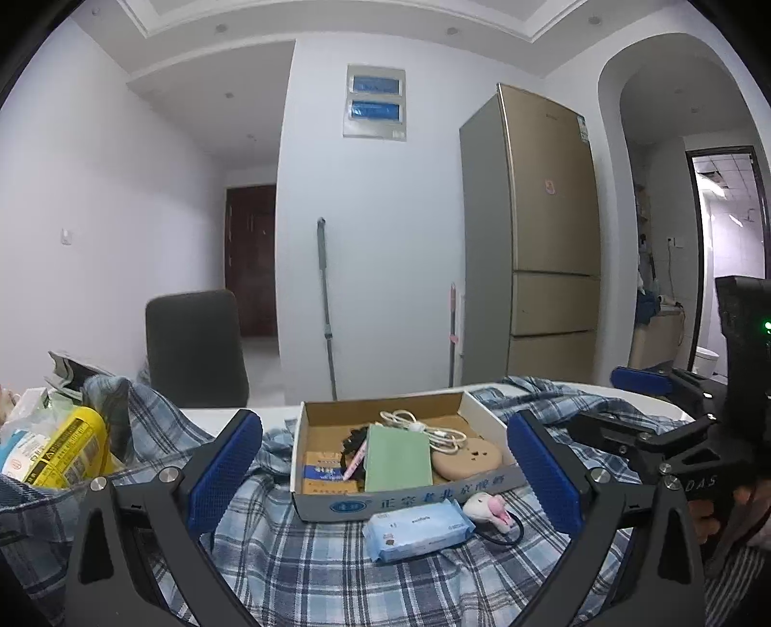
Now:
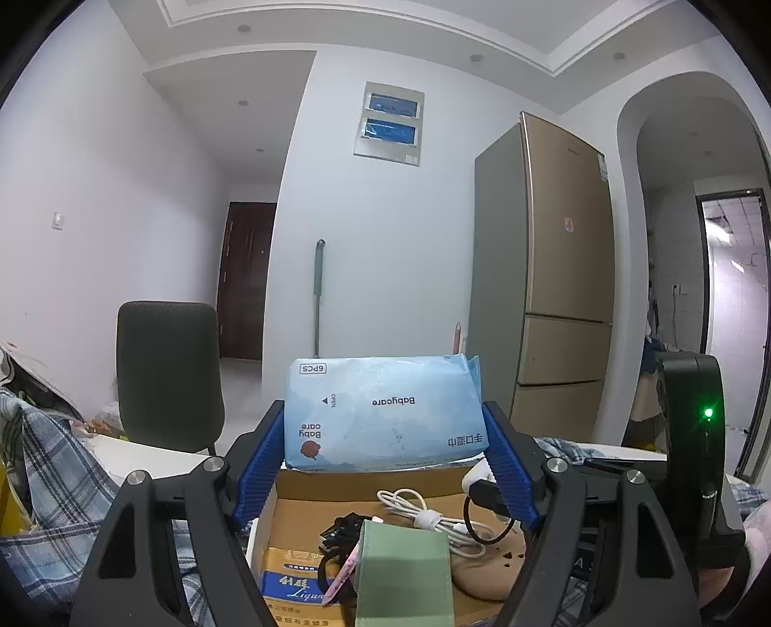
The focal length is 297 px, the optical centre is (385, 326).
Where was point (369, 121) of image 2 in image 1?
[354, 103]
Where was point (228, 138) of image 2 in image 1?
[218, 130]
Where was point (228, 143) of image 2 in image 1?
[218, 134]
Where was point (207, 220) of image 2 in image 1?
[207, 210]
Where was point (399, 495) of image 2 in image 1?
[396, 414]
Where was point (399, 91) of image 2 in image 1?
[380, 71]
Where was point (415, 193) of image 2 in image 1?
[404, 167]
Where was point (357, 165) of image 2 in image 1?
[347, 146]
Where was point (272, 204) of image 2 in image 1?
[271, 186]
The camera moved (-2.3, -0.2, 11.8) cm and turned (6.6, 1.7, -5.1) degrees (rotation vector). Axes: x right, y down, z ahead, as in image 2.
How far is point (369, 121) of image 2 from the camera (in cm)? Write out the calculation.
Same point in image 1: (354, 103)
Lens distortion: too large to triangulate
Depth by eye ≈ 123.6 cm
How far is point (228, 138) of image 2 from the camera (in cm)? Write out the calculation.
Same point in image 1: (218, 130)
Lens distortion: too large to triangulate
Depth by eye ≈ 223.6 cm
